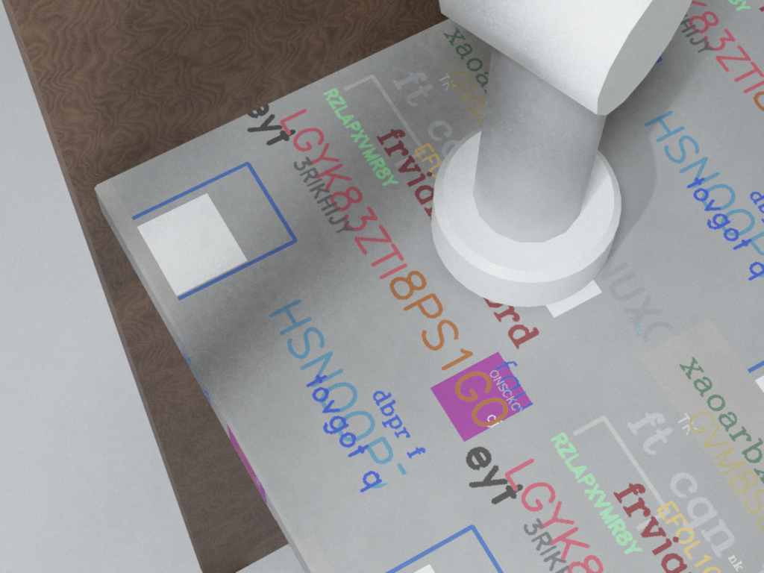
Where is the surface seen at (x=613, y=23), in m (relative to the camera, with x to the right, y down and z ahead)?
(0.084, -0.095, 0.554)

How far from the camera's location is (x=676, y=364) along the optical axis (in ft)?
2.434

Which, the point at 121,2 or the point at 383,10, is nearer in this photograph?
the point at 121,2

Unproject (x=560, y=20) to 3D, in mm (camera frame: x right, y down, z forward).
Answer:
(66, -98, 564)

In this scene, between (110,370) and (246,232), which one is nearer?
(246,232)

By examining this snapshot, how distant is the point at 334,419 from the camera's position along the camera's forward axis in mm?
727

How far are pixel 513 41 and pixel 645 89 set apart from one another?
9.69 inches

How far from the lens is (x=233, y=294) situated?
755 mm

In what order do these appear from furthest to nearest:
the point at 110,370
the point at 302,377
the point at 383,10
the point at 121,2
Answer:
the point at 110,370
the point at 383,10
the point at 302,377
the point at 121,2

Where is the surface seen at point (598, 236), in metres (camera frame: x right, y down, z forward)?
(0.104, -0.024, 0.733)

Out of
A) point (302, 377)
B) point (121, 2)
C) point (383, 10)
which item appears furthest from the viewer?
point (383, 10)

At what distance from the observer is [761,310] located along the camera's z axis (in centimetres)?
75.5

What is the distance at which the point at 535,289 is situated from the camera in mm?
732

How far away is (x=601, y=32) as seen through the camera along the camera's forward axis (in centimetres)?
55.8

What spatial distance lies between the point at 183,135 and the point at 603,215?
219 mm

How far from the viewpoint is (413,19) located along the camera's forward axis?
31.90 inches

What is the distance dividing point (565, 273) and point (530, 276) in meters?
0.017

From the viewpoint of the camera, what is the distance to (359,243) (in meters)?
0.769

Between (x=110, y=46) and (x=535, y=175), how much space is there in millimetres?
201

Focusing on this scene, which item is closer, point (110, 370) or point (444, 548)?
point (444, 548)

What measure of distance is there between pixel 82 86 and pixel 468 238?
0.637 feet

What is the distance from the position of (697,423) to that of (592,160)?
141mm

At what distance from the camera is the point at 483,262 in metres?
0.727
